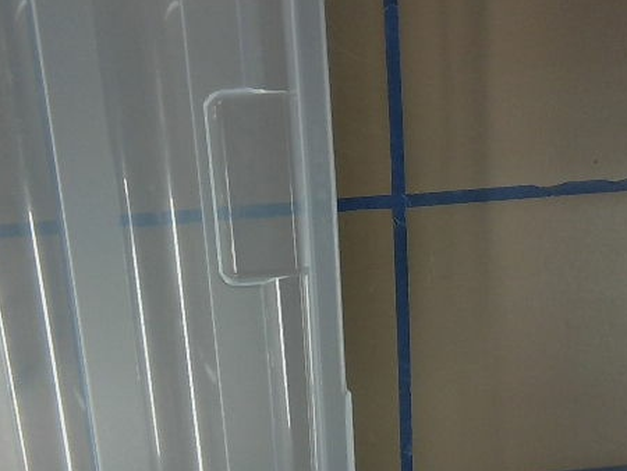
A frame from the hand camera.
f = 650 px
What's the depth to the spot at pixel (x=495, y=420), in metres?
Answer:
approximately 0.515 metres
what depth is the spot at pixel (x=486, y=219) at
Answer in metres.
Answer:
approximately 0.490 metres
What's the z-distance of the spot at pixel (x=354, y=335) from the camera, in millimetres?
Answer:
approximately 496 millimetres
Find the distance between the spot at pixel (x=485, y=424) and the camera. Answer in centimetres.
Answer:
approximately 51.5 centimetres
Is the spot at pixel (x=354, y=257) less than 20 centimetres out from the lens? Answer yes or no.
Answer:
no
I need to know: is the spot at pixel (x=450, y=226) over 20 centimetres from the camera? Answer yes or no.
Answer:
yes
